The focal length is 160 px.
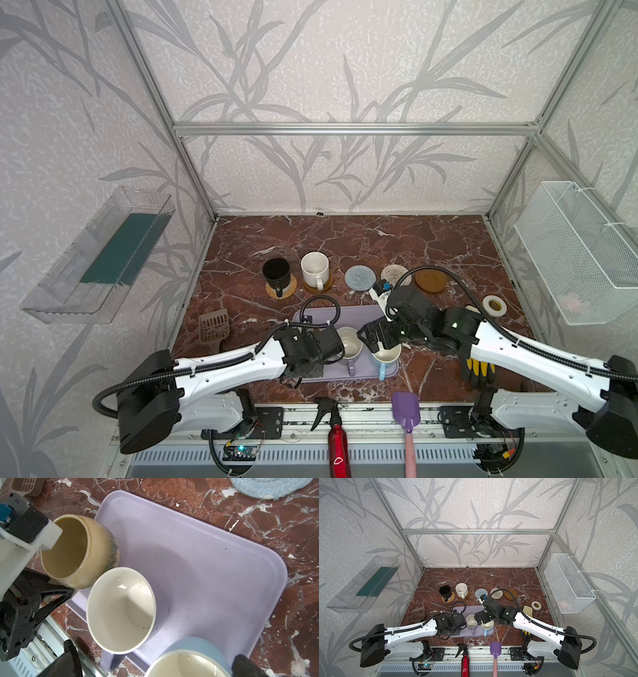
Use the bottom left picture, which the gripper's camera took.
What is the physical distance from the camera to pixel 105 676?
0.271m

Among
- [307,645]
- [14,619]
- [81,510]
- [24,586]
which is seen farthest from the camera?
[81,510]

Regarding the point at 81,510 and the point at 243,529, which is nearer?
the point at 243,529

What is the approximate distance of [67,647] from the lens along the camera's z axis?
0.270 metres

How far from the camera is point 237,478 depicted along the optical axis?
0.241 metres

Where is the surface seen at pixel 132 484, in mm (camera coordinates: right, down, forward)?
(-53, -166, 298)

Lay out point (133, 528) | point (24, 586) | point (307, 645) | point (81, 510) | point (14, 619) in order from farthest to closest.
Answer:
point (81, 510)
point (133, 528)
point (307, 645)
point (24, 586)
point (14, 619)

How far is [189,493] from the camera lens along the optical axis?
0.265 metres

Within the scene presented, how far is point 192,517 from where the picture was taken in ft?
0.856

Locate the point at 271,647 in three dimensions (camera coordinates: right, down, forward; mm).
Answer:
(138, 80, 216)

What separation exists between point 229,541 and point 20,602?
0.851 feet

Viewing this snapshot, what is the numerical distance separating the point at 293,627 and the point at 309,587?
0.051 m

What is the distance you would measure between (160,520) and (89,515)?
0.509 feet

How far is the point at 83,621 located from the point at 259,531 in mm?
315

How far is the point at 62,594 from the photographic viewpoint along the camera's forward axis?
22.9 centimetres

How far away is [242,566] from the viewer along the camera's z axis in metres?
0.230

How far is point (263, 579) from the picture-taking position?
0.222 metres

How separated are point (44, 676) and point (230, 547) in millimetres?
238

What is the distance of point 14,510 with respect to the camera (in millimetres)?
136

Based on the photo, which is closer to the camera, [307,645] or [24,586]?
[24,586]

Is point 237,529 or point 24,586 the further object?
point 237,529

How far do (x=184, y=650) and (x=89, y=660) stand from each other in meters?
0.214

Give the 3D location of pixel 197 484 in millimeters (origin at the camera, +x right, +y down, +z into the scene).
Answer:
(61, -143, 264)
